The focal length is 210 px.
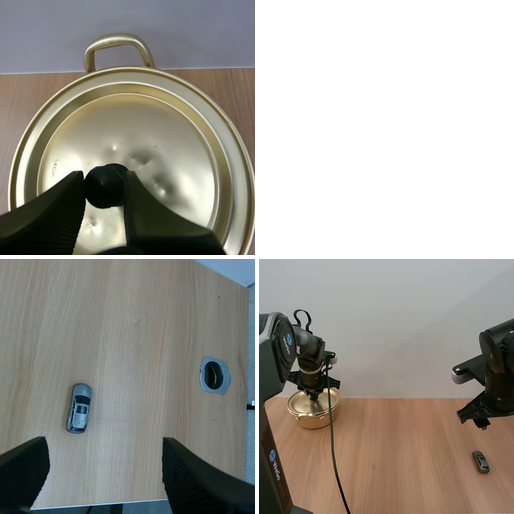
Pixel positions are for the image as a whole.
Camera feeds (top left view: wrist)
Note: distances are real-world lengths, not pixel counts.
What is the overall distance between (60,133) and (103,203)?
7.3 cm

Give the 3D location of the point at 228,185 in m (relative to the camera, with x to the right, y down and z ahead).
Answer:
(0.063, 0.036, 0.128)

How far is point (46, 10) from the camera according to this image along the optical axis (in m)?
0.15

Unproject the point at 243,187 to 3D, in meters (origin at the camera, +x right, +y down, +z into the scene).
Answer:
(0.070, 0.036, 0.125)

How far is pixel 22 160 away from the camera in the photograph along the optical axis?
0.533 ft

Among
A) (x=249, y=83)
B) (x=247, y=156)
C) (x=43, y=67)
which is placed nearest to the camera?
(x=247, y=156)

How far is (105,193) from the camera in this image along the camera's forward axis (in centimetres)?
11.5

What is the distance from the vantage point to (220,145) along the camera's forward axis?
132mm

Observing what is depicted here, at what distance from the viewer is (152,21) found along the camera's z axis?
0.16m

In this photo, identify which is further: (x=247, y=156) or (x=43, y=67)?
(x=43, y=67)

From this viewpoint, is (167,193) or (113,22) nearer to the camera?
(167,193)

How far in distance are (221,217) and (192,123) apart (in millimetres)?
61

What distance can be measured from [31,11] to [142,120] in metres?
0.12

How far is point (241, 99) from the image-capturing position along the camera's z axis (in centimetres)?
20.7

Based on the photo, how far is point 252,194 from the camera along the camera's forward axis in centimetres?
12.2

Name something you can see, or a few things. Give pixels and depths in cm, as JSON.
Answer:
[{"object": "black knob", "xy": [104, 186], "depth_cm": 11.5}]

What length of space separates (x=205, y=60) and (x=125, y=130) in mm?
121

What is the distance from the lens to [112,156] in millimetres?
149
